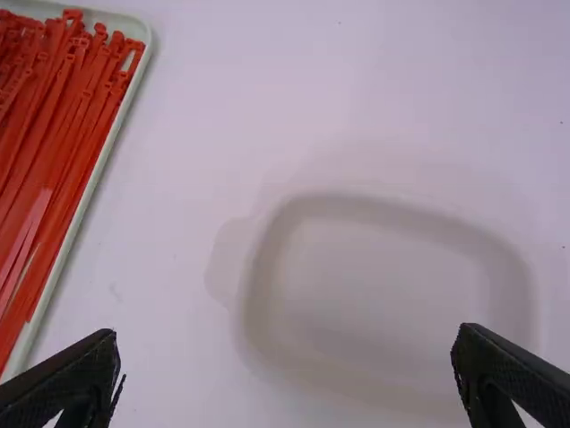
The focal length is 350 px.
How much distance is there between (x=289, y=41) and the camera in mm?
333

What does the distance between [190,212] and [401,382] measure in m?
0.208

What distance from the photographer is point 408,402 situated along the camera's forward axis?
243mm

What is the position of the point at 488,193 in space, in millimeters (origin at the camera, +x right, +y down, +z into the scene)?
(163, -16, 279)

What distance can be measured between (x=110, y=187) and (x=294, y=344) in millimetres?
205

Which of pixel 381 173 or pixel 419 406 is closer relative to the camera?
pixel 419 406

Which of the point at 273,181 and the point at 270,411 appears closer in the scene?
the point at 270,411

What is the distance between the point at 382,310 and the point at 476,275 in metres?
0.075

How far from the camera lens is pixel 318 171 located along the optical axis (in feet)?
0.969

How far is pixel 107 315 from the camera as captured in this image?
0.910 ft

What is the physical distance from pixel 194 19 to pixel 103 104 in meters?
0.124

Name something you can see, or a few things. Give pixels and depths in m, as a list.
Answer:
- white dish (384, 286): 0.265 m

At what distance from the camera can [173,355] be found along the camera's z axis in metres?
0.265

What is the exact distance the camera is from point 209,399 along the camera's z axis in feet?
0.836

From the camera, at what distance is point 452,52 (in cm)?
31.6

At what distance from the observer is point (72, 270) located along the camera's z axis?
289 mm

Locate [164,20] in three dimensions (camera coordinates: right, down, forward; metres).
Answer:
(-0.121, -0.194, 0.351)

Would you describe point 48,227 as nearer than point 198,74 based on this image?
Yes
